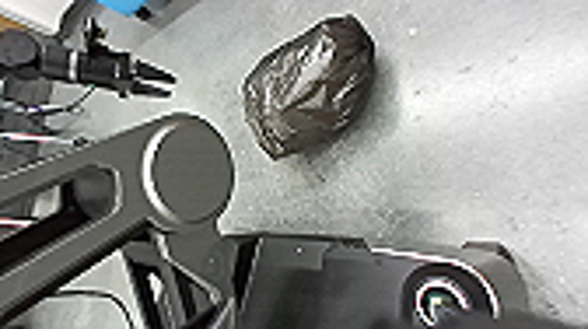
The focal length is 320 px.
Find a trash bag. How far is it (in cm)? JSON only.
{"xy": [306, 85], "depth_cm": 70.1}
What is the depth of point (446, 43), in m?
0.726
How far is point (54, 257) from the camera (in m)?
0.245
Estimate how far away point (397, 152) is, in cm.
73.8
